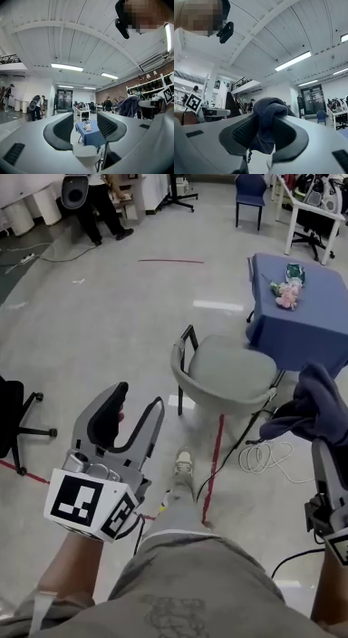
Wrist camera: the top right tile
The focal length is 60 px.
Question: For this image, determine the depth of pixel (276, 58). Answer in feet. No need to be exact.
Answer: About 7 feet

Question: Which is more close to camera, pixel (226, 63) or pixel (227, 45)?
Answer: Pixel (227, 45)

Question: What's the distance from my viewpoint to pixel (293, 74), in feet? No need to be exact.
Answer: About 11 feet

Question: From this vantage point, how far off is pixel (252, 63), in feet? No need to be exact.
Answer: About 8 feet

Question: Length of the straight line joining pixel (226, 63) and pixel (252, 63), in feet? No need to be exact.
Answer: About 4 feet

